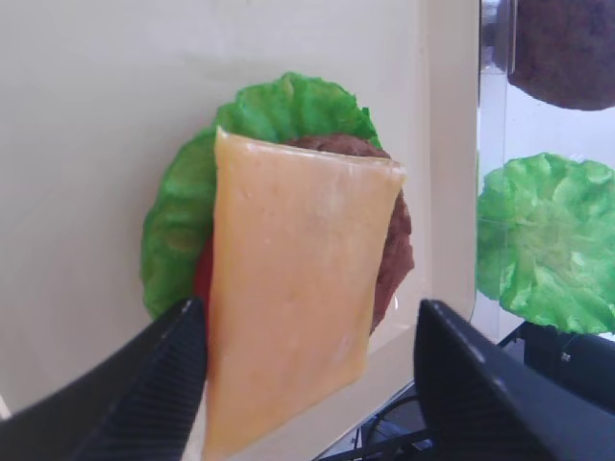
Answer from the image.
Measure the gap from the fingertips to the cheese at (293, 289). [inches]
About 0.5 inches from the cheese at (293, 289).
